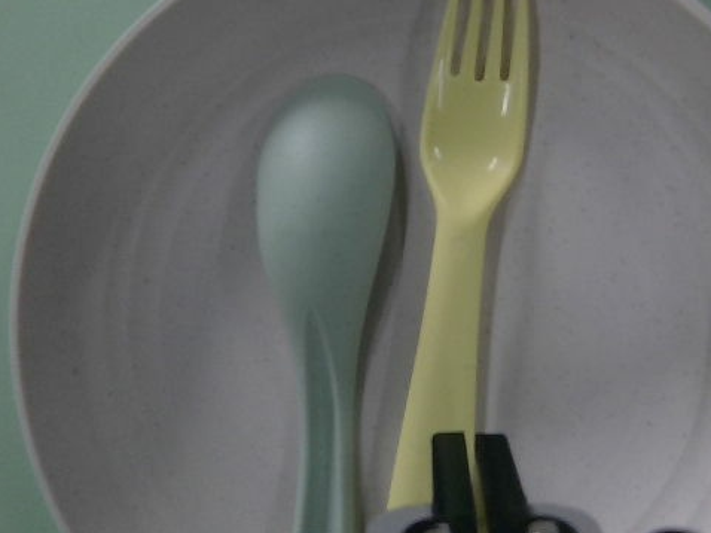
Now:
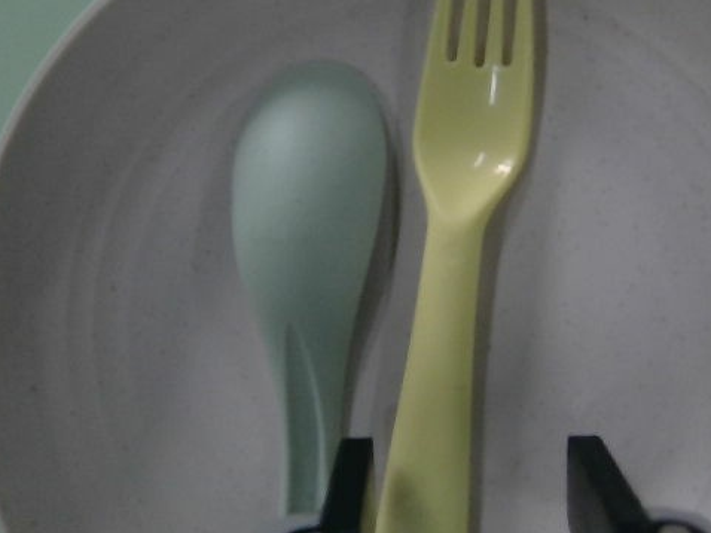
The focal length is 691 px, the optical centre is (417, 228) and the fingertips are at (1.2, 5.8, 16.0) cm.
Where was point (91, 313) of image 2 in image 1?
[127, 303]
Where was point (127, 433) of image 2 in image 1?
[159, 412]
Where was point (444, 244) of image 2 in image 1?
[452, 239]
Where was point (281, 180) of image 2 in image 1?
[302, 182]
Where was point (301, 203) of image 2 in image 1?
[320, 202]
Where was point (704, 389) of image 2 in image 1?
[678, 367]
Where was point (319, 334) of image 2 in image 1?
[336, 320]
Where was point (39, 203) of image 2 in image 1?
[82, 203]
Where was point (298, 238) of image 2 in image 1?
[317, 234]
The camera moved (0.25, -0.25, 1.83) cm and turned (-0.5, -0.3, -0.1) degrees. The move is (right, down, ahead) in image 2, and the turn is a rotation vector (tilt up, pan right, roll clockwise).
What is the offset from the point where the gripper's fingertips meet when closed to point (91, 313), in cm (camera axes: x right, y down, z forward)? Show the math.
In image 1: (127, 303)
Lens distortion: small
Without the rotation = (127, 303) rotated by (0.5, 0.3, 0.1) degrees = (131, 296)
Disparity in x = 131 - 91 = 40 px
Pixels from centre = 131 - 417 = -286 px
Depth = (focal length · move right - pixels from centre · move ahead) / disparity = (691 · 0.25 - (-286) · 1.83) / 40 = (172.75 - (-523.38)) / 40 = 696.13 / 40 = 17.4 cm
Right of the camera = (x - centre x) · depth / focal length = (91 - 417) · 17.4 / 691 = -8.2 cm
Down from the camera = (y - centre y) · depth / focal length = (313 - 228) · 17.4 / 691 = 2.1 cm
Offset = (right, down, depth) - fingertips = (-8.2, 2.1, 17.4) - (1.2, 5.8, 16.0) = (-9.4, -3.7, 1.4) cm
Would closing now pinch that exact spot? no
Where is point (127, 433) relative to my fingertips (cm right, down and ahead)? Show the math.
In image 1: (159, 412)
Lens distortion: small
Without the rotation = (159, 412) rotated by (0.5, 0.3, 0.1) degrees = (163, 405)
Disparity in x = 163 - 127 = 36 px
Pixels from centre = 163 - 417 = -254 px
Depth = (focal length · move right - pixels from centre · move ahead) / disparity = (691 · 0.25 - (-254) · 1.83) / 36 = (172.75 - (-464.82)) / 36 = 637.57 / 36 = 17.7 cm
Right of the camera = (x - centre x) · depth / focal length = (127 - 417) · 17.7 / 691 = -7.4 cm
Down from the camera = (y - centre y) · depth / focal length = (433 - 228) · 17.7 / 691 = 5.3 cm
Offset = (right, down, depth) - fingertips = (-7.4, 5.3, 17.7) - (1.2, 5.8, 16.0) = (-8.6, -0.5, 1.7) cm
Would closing now pinch that exact spot? no
